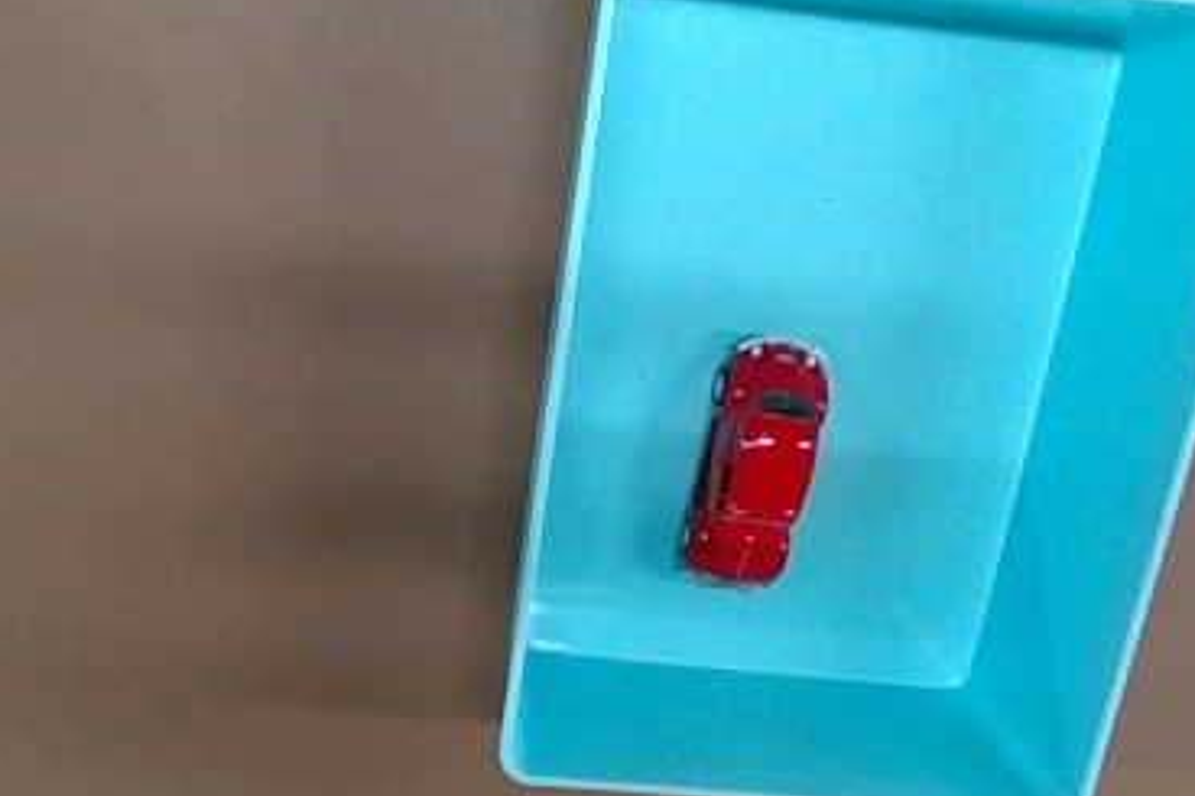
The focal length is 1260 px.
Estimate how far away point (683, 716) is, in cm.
55.3
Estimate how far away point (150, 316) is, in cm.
54.1
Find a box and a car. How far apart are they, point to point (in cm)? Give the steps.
Box: at (1183, 368), depth ≈ 45.8 cm
Car: at (754, 459), depth ≈ 52.2 cm
Gap across the image ≈ 14.7 cm
Depth gap = 52.2 - 45.8 = 6.4 cm
Straight-line distance = √(gap across the image² + depth gap²) = √(14.7² + 6.4²) = 16.0 cm
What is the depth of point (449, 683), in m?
0.59
